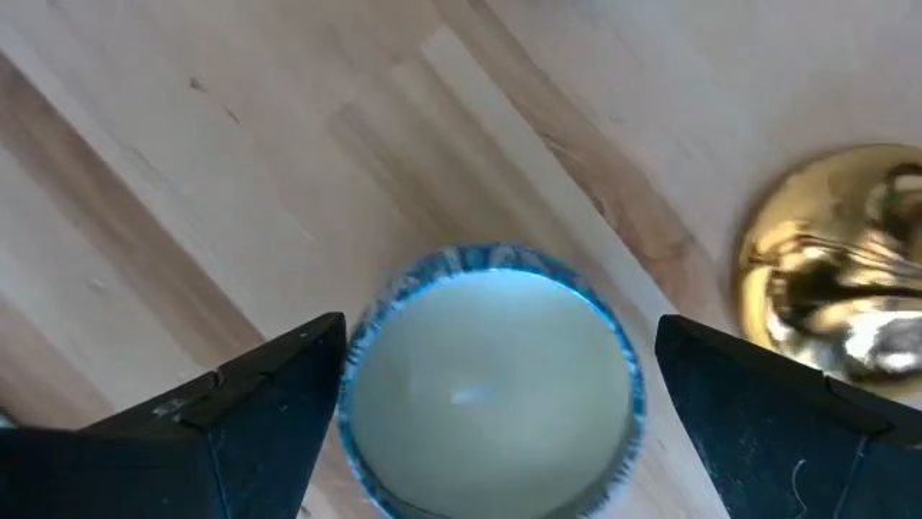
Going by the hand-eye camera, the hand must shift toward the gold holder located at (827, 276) up.
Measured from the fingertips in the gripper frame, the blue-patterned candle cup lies 0.2 inches to the left, 0.4 inches down and 0.5 inches back.
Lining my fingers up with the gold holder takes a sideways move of 3.0 inches to the right.
